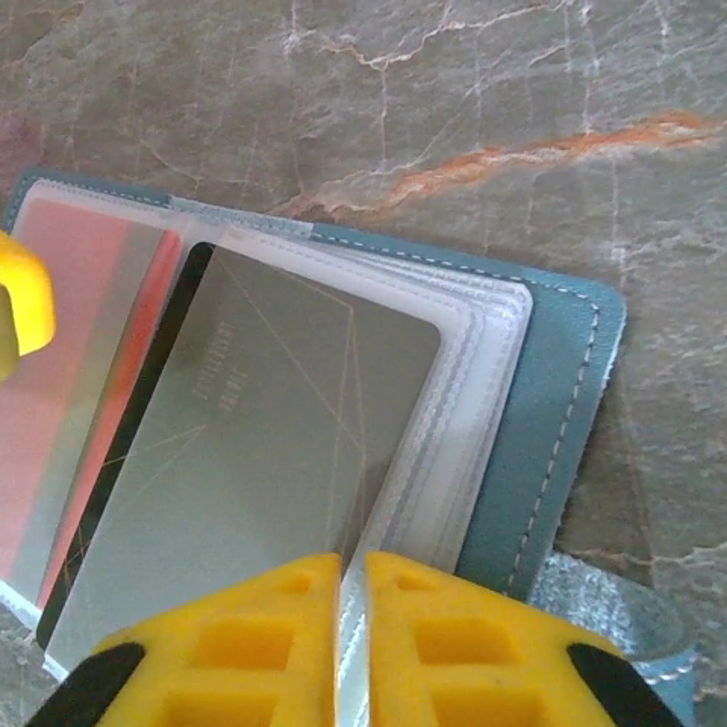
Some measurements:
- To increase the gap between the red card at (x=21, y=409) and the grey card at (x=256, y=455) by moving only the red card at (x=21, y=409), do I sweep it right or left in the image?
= left
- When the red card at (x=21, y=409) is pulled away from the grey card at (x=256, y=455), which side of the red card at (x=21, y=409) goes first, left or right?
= left
